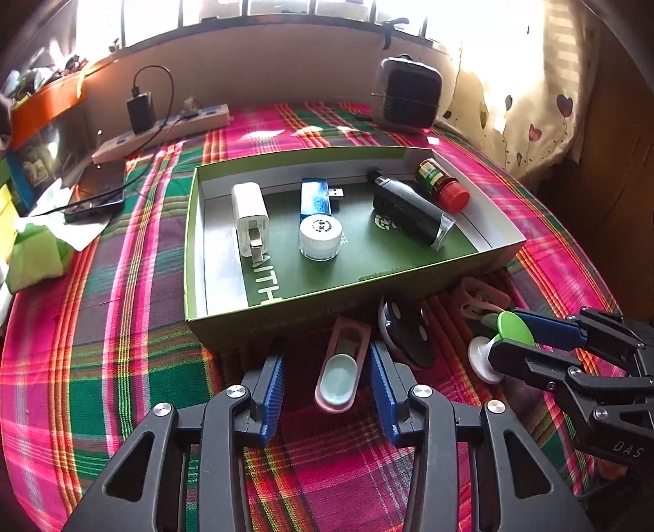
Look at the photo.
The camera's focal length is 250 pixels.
straight-line distance the white charger at (249, 217) to the red-capped bottle at (444, 186) - 175 millimetres.
lens-to-blue USB stick at (315, 197) distance - 184 millimetres.
camera-to-round black remote at (403, 332) distance - 114 millimetres.
